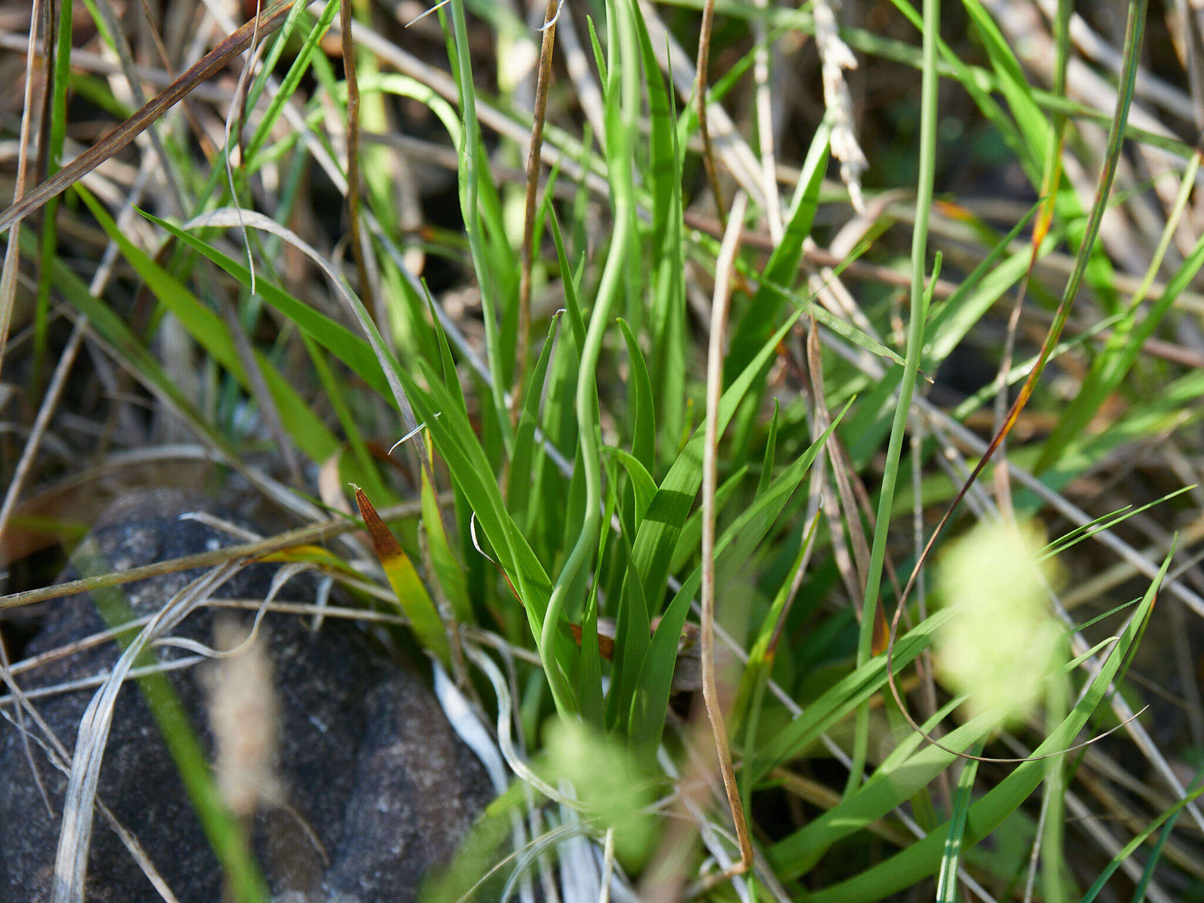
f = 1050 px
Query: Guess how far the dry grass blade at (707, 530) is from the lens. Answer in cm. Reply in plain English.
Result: That's 20.8cm.
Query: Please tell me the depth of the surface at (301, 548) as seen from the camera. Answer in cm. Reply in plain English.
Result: The camera is 30.1cm from the surface at (301, 548).
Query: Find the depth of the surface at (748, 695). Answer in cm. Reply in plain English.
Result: 30.1cm from the camera.
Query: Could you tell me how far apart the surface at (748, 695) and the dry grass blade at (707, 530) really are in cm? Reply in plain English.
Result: roughly 11.0cm
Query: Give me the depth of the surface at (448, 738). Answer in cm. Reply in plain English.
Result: The depth is 30.8cm.
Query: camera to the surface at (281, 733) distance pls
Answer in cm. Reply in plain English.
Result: Its depth is about 29.8cm.
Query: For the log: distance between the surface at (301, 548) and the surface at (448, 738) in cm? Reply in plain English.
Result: The distance is about 7.0cm.
